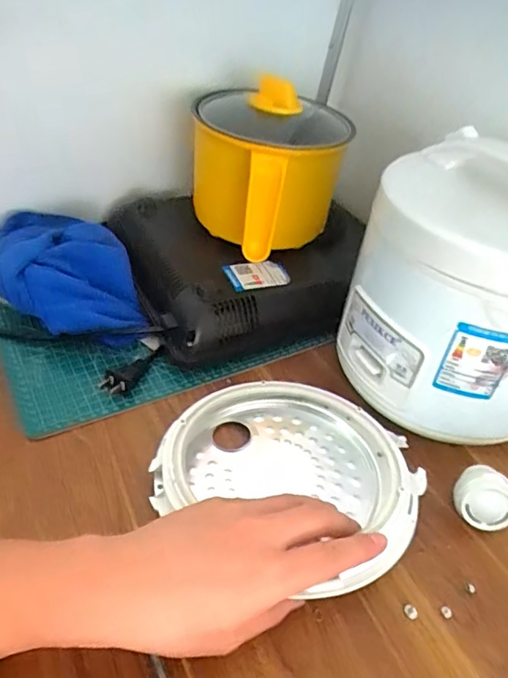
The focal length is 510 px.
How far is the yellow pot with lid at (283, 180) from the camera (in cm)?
55.4
